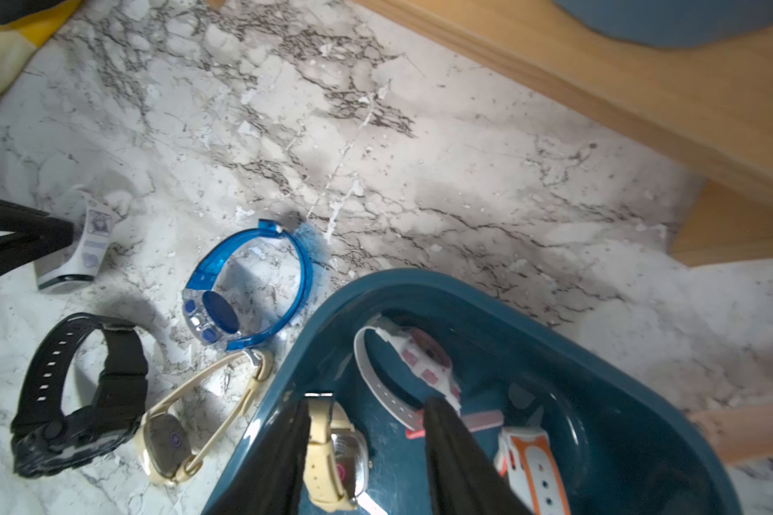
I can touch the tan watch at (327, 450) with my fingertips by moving 0.013 metres to the left, 0.041 metres down and 0.015 metres forward.
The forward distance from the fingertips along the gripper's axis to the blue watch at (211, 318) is 0.070 metres.
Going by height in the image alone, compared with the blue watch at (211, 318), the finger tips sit lower.
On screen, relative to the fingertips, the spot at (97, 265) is higher.
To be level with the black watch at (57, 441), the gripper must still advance 0.030 metres.
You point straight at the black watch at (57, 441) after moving 0.155 metres to the left and 0.061 metres down.
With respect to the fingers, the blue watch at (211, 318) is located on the left.
